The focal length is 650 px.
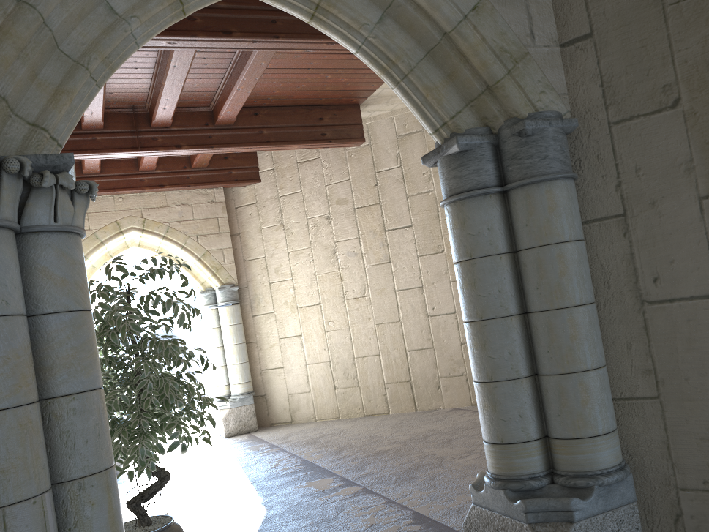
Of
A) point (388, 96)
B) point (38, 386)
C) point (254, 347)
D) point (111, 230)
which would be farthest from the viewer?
point (254, 347)

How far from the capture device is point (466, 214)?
95.7 inches

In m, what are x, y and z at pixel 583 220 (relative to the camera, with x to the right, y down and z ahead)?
(0.88, -0.17, 2.49)

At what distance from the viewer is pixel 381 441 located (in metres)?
5.77

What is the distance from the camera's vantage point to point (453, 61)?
93.3 inches

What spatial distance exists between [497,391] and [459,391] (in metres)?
4.71

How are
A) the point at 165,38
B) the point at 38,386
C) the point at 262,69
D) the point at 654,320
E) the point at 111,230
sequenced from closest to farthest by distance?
1. the point at 38,386
2. the point at 654,320
3. the point at 165,38
4. the point at 262,69
5. the point at 111,230

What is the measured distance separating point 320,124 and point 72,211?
496 cm

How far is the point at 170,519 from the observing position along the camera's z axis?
3.09 metres

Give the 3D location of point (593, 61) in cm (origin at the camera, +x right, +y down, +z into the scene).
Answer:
(89, -76, 245)

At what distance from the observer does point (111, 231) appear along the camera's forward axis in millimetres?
7297

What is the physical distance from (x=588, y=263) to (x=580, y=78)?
70 cm

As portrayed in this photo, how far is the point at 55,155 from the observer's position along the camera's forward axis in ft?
6.09

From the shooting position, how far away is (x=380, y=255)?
7.31 m

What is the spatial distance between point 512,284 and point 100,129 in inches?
183

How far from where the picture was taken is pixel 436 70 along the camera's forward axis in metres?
2.42

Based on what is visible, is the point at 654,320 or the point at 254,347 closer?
the point at 654,320

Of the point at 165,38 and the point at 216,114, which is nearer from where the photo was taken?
the point at 165,38

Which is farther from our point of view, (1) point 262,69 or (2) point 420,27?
(1) point 262,69

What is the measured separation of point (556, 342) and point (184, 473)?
175 inches

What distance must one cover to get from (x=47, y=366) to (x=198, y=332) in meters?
7.72

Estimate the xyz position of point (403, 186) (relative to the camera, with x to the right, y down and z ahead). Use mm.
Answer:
(544, -881, 7227)

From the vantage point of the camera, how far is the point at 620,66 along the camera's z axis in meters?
2.39
